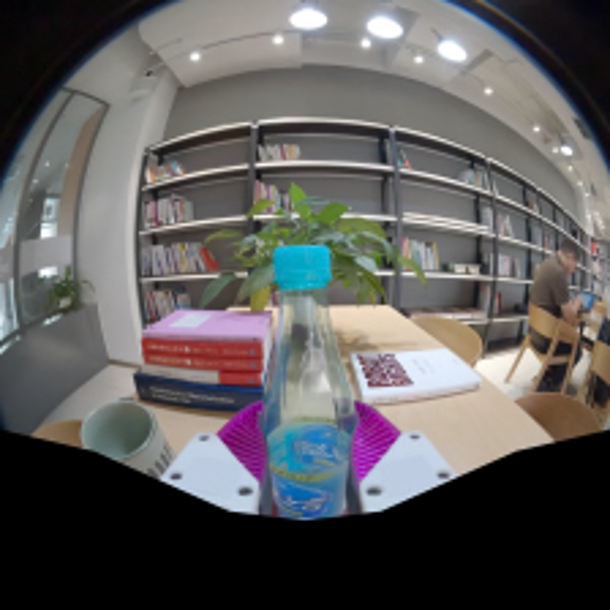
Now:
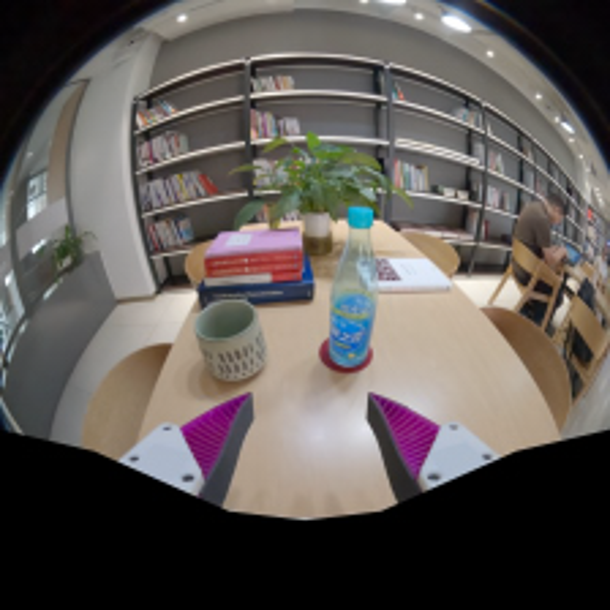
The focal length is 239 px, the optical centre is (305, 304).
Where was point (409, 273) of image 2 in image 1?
[424, 372]
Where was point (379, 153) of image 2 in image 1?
[387, 232]
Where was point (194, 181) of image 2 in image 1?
[195, 253]
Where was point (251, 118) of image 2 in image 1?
[256, 190]
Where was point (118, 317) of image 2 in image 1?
[107, 377]
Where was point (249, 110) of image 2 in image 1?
[253, 181]
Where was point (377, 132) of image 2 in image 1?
[384, 208]
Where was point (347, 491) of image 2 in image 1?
out of view
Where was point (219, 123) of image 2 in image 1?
[225, 194]
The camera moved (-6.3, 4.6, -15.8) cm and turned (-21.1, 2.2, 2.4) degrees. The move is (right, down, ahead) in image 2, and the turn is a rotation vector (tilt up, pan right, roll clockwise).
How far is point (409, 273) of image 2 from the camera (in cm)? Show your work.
In image 1: (424, 372)
Lens distortion: too large to triangulate
Depth by eye: about 57.5 cm
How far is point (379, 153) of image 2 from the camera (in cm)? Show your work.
In image 1: (387, 232)
Lens distortion: too large to triangulate
Depth by eye: about 170.9 cm
